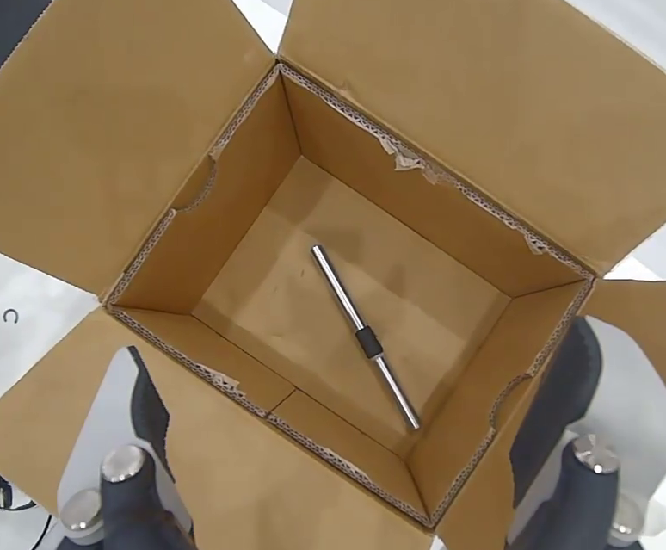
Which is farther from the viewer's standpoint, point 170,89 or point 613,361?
point 170,89

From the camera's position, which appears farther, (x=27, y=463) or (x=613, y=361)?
(x=27, y=463)

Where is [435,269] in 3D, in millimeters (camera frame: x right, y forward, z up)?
(112, 457, -1)

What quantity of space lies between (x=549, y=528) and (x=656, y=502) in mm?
538

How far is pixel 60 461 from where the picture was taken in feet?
0.855

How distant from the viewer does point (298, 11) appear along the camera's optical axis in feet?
1.034

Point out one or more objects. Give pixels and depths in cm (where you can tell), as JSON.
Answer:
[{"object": "thin metal rod", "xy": [362, 338], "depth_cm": 43.6}, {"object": "small C-shaped ring", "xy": [7, 313]}]

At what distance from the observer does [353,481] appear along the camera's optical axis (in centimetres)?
28.3

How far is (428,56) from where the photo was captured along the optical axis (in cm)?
28.7

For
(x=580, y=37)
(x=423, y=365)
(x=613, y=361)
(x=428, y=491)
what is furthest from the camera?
(x=423, y=365)

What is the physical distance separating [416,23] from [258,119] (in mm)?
143

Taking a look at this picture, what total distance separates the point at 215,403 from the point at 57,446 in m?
0.097

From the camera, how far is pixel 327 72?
32.9cm

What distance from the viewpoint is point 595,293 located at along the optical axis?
30.0 cm

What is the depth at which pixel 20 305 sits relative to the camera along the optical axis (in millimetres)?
488

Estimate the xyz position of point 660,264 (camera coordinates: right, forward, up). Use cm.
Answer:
(90.5, 106.3, 2.3)

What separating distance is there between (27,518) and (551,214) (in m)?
1.344

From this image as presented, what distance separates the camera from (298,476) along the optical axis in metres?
0.277
